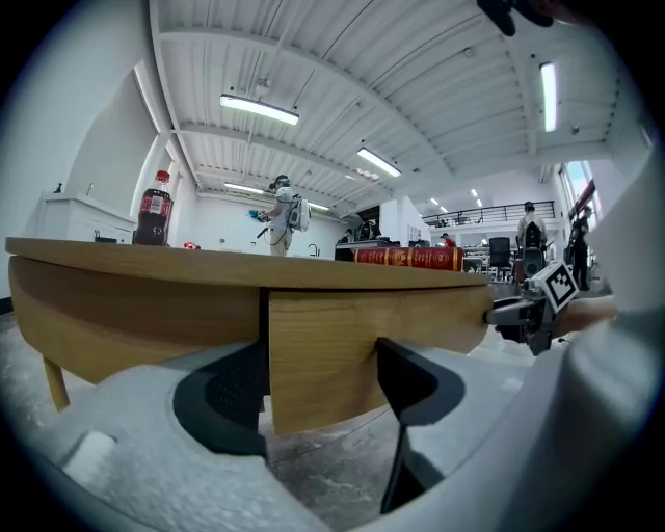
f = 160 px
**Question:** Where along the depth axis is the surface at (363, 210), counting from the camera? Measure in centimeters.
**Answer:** 564.0 centimeters

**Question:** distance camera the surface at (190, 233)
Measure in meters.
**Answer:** 4.028 meters

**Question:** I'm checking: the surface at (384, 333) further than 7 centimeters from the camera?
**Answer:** Yes

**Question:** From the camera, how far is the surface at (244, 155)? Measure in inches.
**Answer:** 120.5 inches

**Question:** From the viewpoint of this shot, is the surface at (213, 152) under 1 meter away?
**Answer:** No

